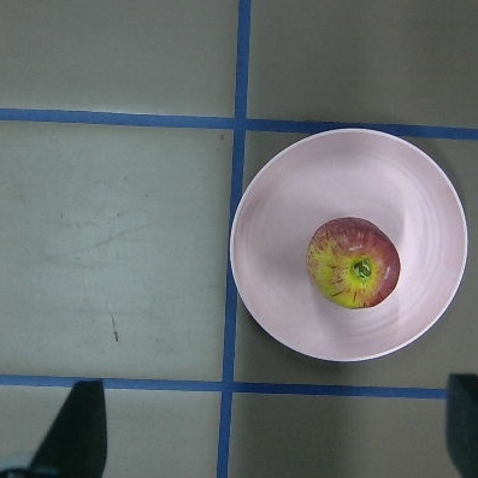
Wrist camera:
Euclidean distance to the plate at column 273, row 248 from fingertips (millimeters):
330
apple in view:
1
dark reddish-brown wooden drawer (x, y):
not found
